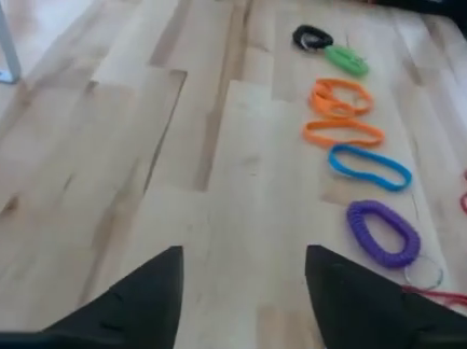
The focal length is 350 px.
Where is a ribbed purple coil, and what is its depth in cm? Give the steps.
Position in the image: (393, 260)
Edges: (352, 202), (411, 262)
Apparent size = sqrt((411 - 352)**2 + (262 - 202)**2) = 84 px
Real size ~ 5.7 cm
Distance from the camera = focal length * real size / apparent size = 350 * 5.7 / 84 = 23.8 cm
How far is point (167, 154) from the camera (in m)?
0.28
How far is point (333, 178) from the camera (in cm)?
28.7
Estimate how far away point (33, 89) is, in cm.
31.4
